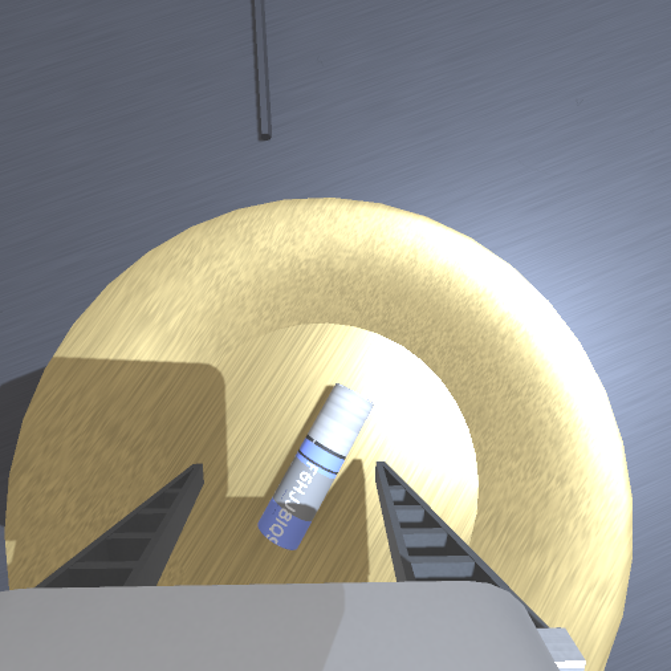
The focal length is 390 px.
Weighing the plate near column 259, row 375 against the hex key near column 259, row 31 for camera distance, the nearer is the plate.
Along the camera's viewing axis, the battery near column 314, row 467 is 118mm out.
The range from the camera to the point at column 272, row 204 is 130mm.
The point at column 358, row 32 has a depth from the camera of 164mm.
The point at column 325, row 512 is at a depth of 130mm.
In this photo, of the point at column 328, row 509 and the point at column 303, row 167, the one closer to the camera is the point at column 328, row 509.
